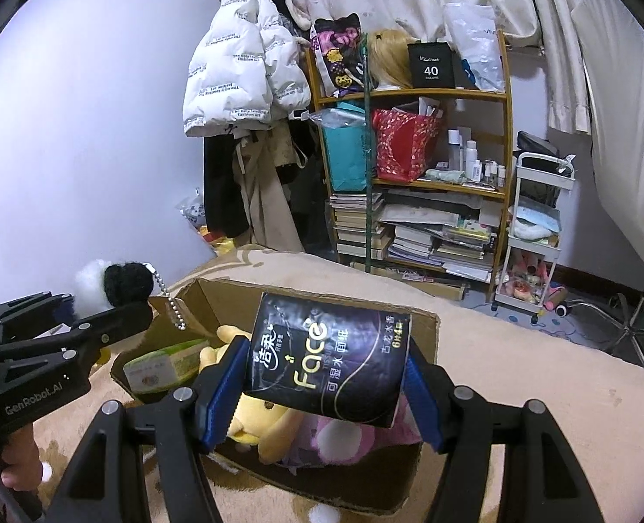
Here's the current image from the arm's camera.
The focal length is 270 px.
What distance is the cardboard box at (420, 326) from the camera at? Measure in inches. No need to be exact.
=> 8 inches or so.
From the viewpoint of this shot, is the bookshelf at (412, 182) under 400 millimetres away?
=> no
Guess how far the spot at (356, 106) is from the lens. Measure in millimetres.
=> Roughly 808 millimetres from the viewpoint.
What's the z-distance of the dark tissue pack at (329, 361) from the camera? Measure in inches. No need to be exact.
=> Approximately 4 inches.
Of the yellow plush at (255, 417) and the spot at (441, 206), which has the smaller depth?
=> The yellow plush at (255, 417) is closer to the camera.
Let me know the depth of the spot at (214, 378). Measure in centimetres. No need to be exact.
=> 8 centimetres or so.
